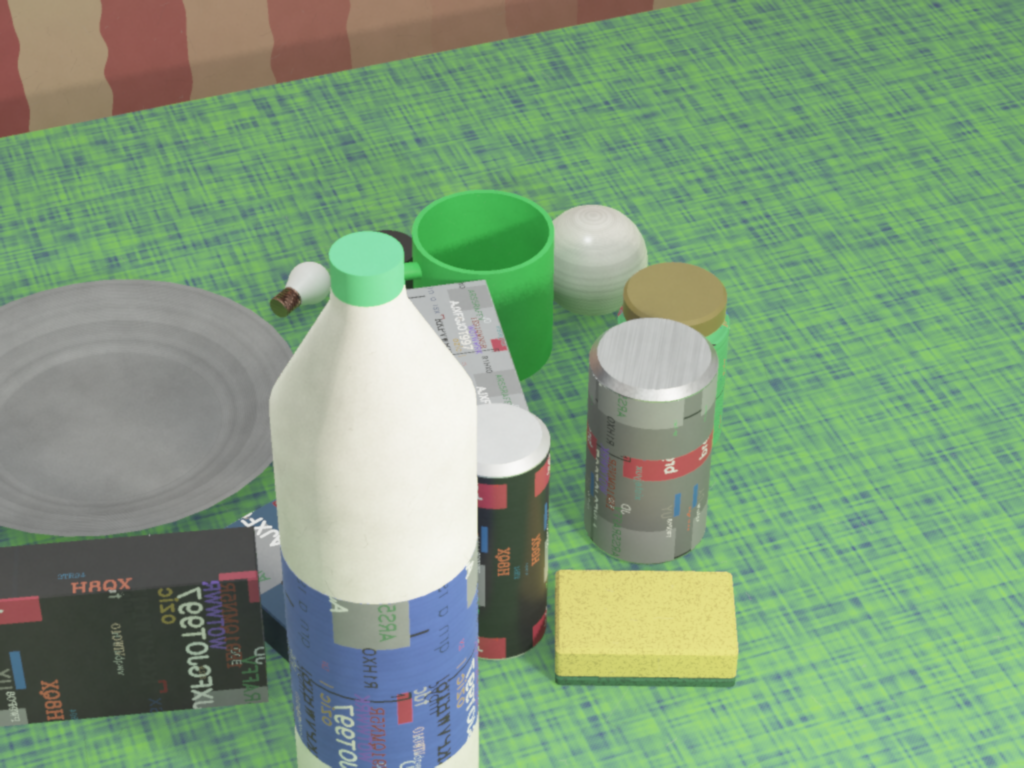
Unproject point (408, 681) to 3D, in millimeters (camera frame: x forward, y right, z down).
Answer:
(1062, -46, 133)

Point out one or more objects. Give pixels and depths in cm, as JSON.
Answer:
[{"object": "can", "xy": [649, 440], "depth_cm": 120.6}, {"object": "ball", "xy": [595, 259], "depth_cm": 138.6}]

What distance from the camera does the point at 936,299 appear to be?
4.741ft

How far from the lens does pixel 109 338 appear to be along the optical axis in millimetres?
1401

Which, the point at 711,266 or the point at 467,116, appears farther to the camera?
the point at 467,116

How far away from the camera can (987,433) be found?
1350mm

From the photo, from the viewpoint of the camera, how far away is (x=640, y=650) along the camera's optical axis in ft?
3.89

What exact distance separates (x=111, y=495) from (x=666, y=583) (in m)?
0.31

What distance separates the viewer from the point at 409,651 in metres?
1.05

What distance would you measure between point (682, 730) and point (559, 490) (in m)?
0.18

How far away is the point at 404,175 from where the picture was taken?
1543 millimetres

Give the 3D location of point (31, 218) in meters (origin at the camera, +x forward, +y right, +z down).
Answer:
(1.505, -0.304, -0.105)

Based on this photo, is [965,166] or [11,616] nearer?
[11,616]

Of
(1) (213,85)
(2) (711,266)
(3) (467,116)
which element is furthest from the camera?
(1) (213,85)

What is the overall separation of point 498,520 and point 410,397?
0.602 ft

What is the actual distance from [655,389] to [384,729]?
230mm

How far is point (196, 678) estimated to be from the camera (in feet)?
3.85

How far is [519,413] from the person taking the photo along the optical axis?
1156 millimetres
